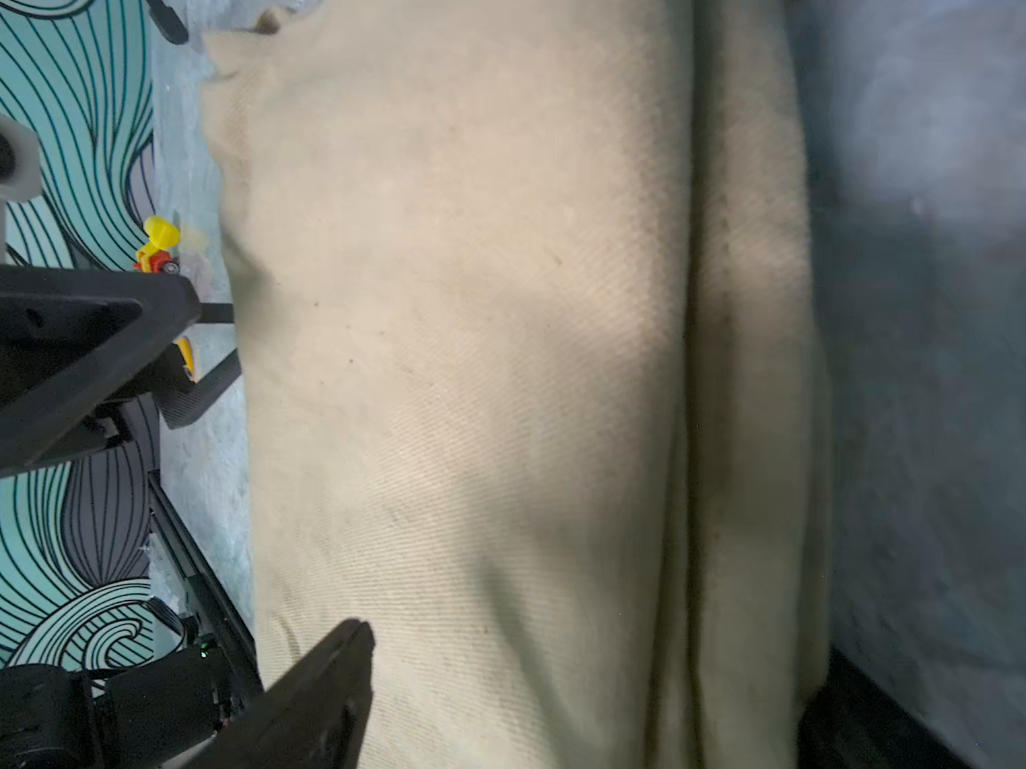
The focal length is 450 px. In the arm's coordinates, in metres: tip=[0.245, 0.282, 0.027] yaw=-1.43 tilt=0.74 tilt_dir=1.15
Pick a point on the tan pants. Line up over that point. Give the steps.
Tan pants: at (466, 371)
Where the gripper would land: (618, 596)
Gap right in the picture: about -0.023 m
Gap up in the picture: about 0.054 m
Picture right, in the arm's axes = (cos(yaw), sin(yaw)) = (cos(-1.43), sin(-1.43)) = (0.140, -0.990)
Picture up, in the arm's axes = (-sin(yaw), cos(yaw)) = (0.990, 0.140)
Move = gap right * picture right + gap up * picture up = -0.023 * (0.140, -0.990) + 0.054 * (0.990, 0.140) = (0.050, 0.030) m
Target = tip + move = (0.245, 0.282) + (0.050, 0.030) = (0.295, 0.312) m
Length of the move = sqrt(0.050^2 + 0.030^2) = 0.058 m
Lined up to begin with (within 0.02 m)? 0.058 >= 0.02, so no
